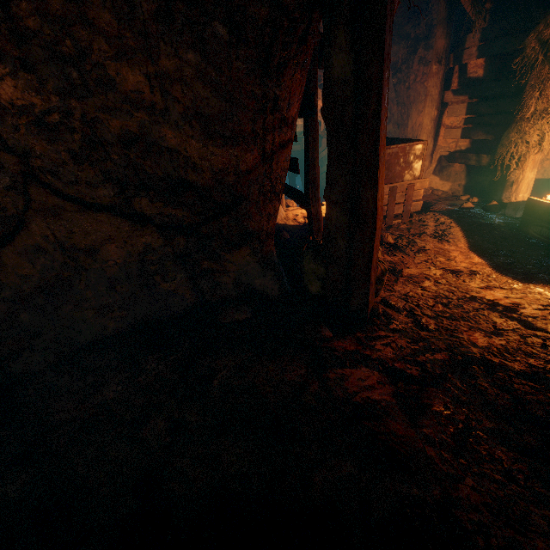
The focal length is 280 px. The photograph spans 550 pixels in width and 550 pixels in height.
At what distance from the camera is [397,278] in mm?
3980

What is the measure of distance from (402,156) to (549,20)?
262cm

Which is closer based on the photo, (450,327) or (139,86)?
(139,86)

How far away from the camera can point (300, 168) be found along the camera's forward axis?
18.0 metres

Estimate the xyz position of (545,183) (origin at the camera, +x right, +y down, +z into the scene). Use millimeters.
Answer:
(5555, -1881, 5652)

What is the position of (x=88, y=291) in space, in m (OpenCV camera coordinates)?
(-2.05, 0.18, 3.02)

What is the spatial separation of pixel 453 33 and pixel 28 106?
880cm

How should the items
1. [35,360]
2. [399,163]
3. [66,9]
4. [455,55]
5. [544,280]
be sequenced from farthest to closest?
[455,55]
[399,163]
[544,280]
[35,360]
[66,9]

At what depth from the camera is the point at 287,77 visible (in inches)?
102

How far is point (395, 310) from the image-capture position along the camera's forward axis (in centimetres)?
321

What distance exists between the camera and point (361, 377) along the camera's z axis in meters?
2.51

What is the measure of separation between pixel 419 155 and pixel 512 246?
2.24 metres

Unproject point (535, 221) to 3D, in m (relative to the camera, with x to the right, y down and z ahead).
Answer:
(4.23, -0.87, 4.46)

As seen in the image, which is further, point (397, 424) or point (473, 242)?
point (473, 242)

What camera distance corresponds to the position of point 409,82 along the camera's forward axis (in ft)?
26.1

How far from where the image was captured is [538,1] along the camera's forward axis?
433 cm

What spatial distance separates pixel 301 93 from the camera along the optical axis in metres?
2.84

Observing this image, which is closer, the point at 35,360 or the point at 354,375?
the point at 354,375

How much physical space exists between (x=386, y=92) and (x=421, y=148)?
3.65 m

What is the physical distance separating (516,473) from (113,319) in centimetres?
381

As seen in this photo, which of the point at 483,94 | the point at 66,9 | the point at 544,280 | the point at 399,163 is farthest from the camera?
the point at 483,94

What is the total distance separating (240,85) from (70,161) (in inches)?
65.9

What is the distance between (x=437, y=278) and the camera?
3.89 meters
